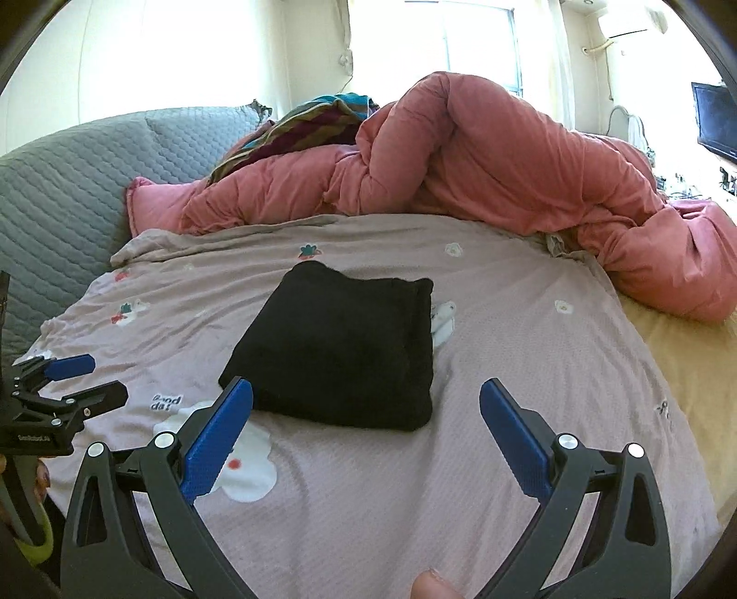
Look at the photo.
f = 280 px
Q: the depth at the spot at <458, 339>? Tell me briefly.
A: Looks like 32.7 cm.
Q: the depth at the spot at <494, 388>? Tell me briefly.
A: Looks like 9.6 cm.
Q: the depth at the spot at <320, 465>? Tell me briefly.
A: Looks like 20.1 cm.
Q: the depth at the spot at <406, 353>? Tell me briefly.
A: Looks like 25.5 cm.
